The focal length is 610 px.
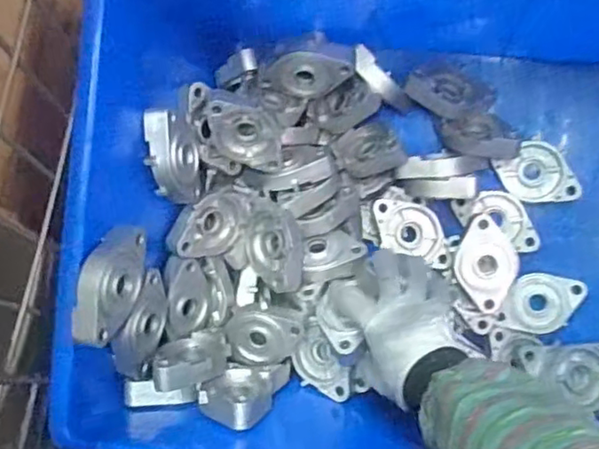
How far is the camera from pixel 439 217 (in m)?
0.671

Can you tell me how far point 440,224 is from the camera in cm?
66.0

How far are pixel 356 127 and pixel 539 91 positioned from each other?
0.649ft

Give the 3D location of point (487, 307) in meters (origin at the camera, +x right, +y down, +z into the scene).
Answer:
(0.193, 0.084, 0.628)

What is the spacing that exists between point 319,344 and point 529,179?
282 mm

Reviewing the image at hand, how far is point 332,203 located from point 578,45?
0.289 m

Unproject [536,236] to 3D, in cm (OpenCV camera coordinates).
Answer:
(24.9, 1.2, 64.2)

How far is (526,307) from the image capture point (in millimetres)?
650

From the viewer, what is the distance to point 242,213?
63.5cm

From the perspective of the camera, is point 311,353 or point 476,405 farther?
point 311,353

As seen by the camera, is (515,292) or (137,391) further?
(515,292)

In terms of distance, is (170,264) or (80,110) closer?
(80,110)

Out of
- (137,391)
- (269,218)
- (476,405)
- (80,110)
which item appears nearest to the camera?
(476,405)

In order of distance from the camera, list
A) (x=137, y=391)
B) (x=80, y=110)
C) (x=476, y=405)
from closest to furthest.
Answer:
(x=476, y=405) < (x=80, y=110) < (x=137, y=391)

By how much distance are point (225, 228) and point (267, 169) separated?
7.5 centimetres

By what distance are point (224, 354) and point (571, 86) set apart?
45.1 centimetres

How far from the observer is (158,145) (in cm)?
53.1

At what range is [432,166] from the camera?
24.34 inches

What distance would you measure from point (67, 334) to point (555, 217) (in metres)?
0.502

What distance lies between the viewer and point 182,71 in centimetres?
59.6

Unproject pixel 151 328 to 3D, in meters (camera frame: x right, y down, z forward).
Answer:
(-0.133, 0.093, 0.555)

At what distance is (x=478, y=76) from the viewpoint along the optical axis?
64.7 centimetres

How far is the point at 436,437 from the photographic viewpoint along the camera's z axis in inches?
16.34
